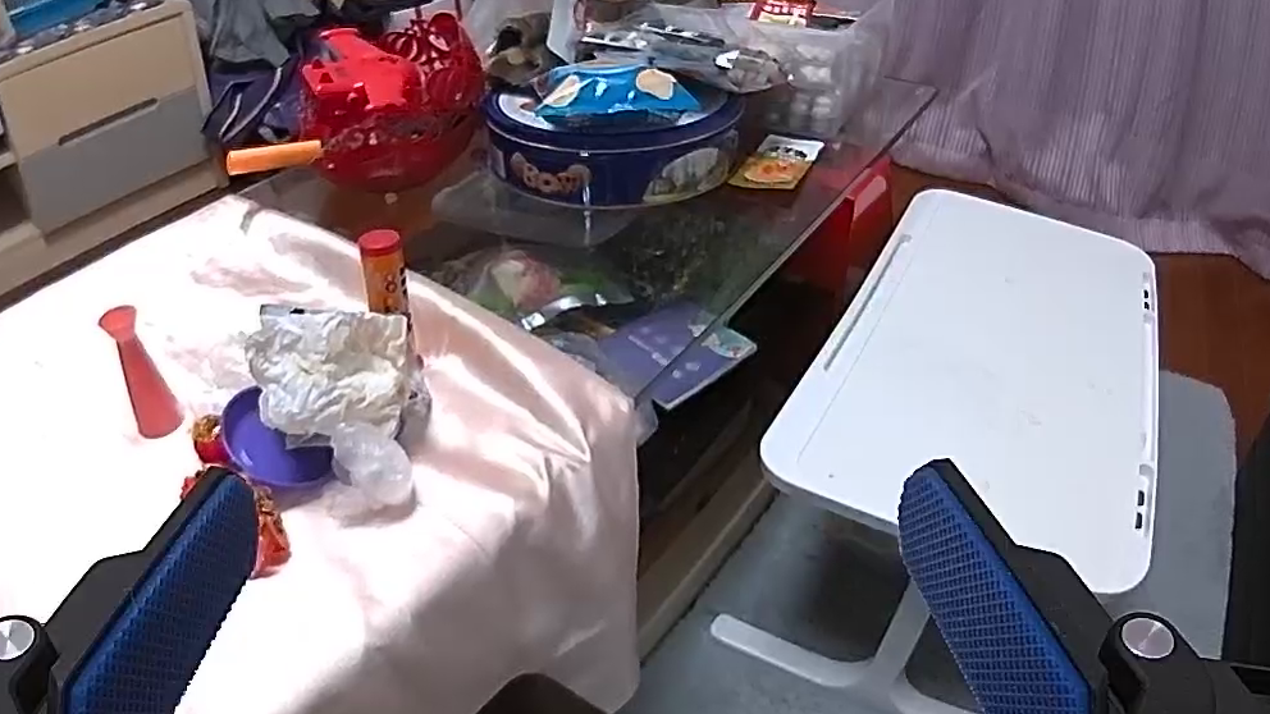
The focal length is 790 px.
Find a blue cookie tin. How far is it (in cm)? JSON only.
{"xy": [585, 168], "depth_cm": 69.8}
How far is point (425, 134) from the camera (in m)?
0.713
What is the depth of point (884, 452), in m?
0.589
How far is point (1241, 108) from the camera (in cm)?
113.1
